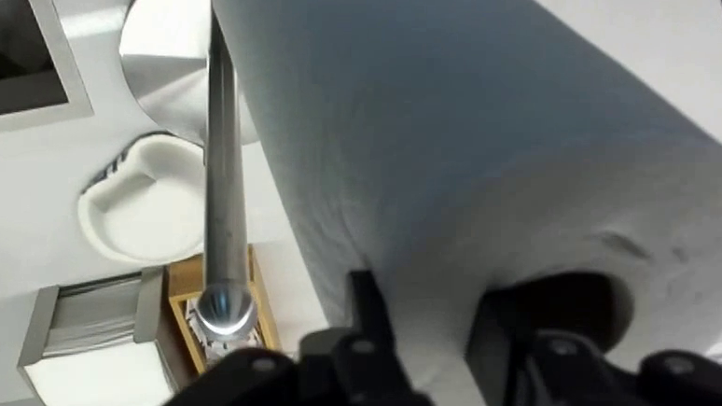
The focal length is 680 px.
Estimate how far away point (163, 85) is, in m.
0.593
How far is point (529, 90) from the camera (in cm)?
14.5
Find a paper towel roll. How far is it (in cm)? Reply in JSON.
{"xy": [489, 166], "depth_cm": 13.4}
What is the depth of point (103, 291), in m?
0.724
